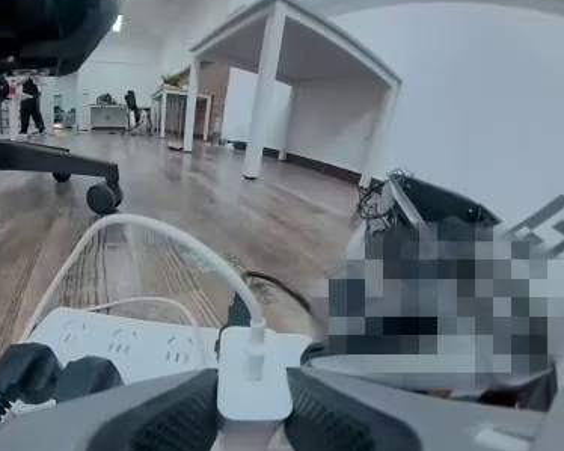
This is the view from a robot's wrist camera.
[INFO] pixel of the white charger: (x=255, y=395)
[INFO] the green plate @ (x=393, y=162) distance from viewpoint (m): not in frame
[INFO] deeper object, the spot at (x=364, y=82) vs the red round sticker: not in this picture
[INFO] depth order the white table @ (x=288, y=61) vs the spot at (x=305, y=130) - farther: spot at (x=305, y=130)
